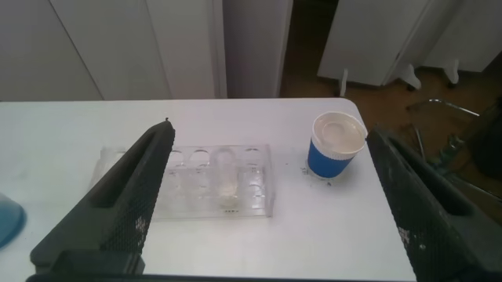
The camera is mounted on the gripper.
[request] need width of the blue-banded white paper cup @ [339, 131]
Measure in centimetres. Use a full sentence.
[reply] The real-world width of the blue-banded white paper cup @ [339, 131] is close to 6.8 cm.
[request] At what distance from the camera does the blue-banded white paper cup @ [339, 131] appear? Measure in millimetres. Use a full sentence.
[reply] The blue-banded white paper cup @ [339, 131] is at a depth of 355 mm.
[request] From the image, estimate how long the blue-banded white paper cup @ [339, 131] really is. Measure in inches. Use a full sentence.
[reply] The real-world length of the blue-banded white paper cup @ [339, 131] comes to approximately 3.9 in.
